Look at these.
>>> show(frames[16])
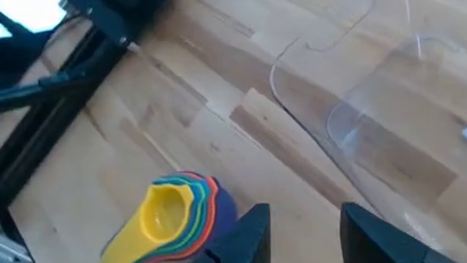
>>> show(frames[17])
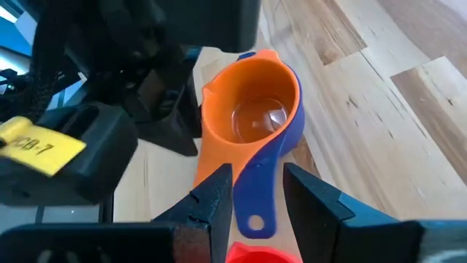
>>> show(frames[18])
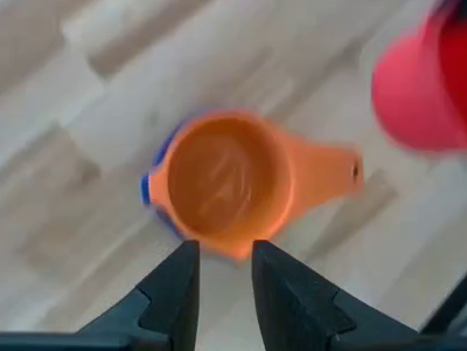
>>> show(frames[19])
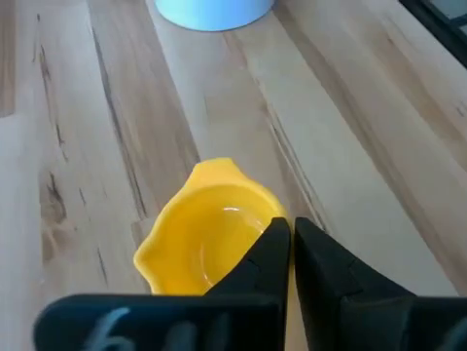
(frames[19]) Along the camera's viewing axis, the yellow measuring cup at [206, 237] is 13cm out.
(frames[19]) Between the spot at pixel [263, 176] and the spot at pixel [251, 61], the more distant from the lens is the spot at pixel [251, 61].
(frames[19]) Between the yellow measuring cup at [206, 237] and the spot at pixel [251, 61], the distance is 14cm.
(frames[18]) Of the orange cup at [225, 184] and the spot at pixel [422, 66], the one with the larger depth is the orange cup at [225, 184].
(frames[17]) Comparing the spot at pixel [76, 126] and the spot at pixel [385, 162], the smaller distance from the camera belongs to the spot at pixel [76, 126].
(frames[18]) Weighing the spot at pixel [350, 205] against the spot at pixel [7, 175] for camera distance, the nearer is the spot at pixel [7, 175].
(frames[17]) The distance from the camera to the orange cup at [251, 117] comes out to 23cm.
